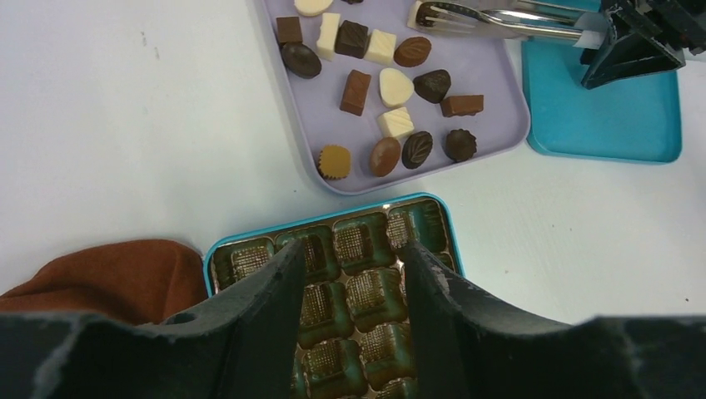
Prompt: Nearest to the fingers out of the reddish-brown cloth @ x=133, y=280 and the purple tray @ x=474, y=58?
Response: The reddish-brown cloth

